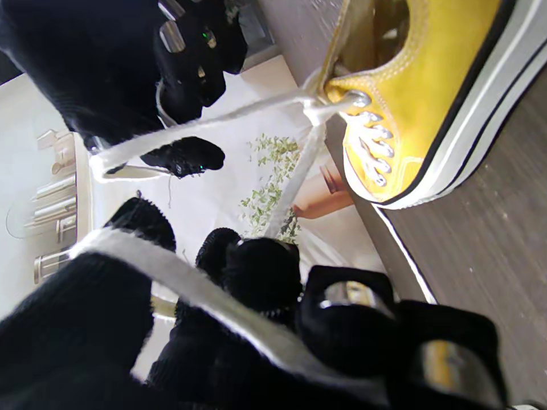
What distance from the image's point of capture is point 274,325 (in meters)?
0.068

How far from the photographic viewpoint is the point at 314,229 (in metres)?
0.534

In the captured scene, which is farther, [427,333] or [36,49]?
[36,49]

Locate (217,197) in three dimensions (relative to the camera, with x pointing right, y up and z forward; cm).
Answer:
(-11.0, 1.3, 60.5)

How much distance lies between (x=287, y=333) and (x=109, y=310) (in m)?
0.037

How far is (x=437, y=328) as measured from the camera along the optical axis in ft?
0.212

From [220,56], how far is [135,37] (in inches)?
1.72

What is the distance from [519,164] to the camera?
14.2 cm

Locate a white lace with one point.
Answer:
(224,310)

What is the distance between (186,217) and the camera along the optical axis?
0.604 metres

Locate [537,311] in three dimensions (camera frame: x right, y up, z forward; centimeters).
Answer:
(13.5, -5.5, 16.2)

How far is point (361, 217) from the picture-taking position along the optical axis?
20.30 inches

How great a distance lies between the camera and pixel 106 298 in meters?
0.059

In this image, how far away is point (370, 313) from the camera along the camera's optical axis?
6.3cm

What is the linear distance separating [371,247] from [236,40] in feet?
1.322

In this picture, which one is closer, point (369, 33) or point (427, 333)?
point (427, 333)

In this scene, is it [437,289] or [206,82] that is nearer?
[206,82]

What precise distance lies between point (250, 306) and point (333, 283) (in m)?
0.020
